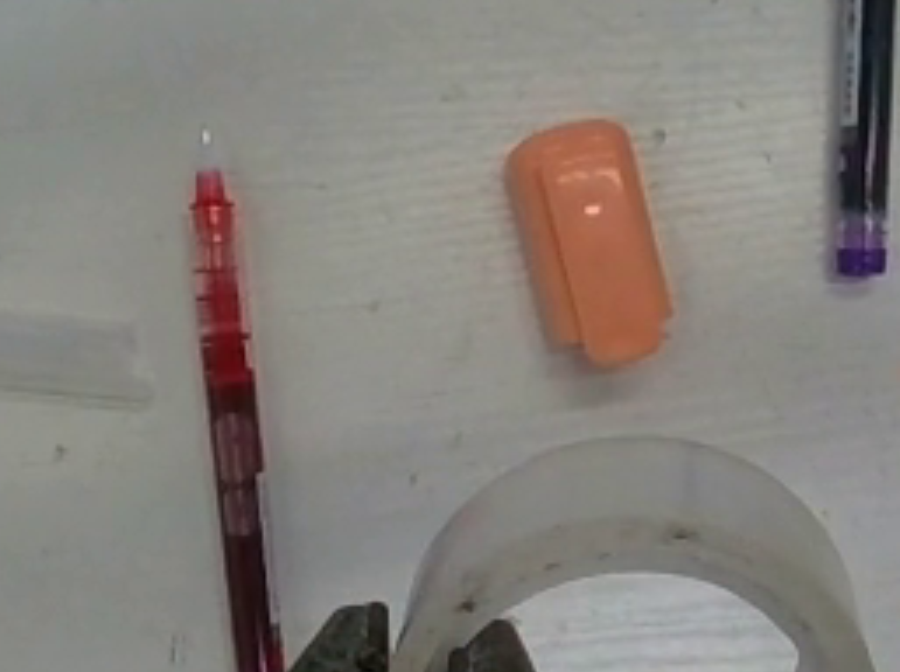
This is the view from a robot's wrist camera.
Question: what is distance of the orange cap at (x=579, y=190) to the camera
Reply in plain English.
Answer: The z-distance from the camera to the orange cap at (x=579, y=190) is 253 millimeters.

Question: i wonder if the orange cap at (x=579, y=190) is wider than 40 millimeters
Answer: No

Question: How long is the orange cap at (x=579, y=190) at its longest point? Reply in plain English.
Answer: Along its longest axis, the orange cap at (x=579, y=190) measures 45 millimeters.

